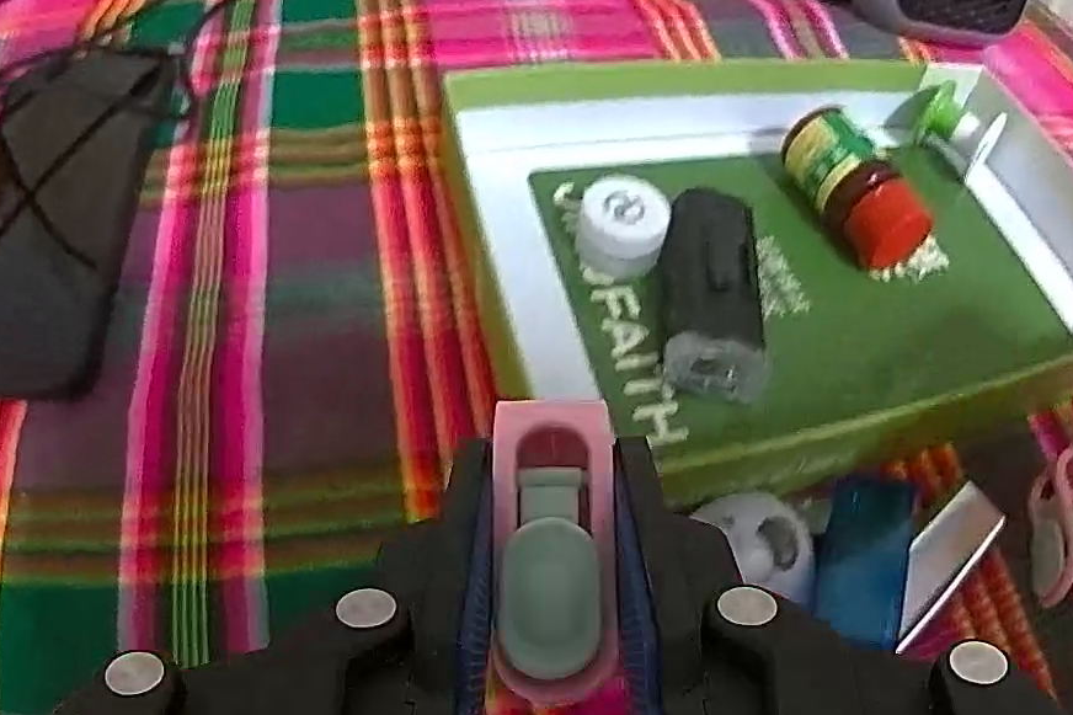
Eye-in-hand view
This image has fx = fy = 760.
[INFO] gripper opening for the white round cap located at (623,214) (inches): 1.0
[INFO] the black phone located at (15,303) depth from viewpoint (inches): 7.6
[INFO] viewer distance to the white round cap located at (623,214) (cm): 22.2
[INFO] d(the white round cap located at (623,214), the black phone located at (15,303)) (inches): 7.5
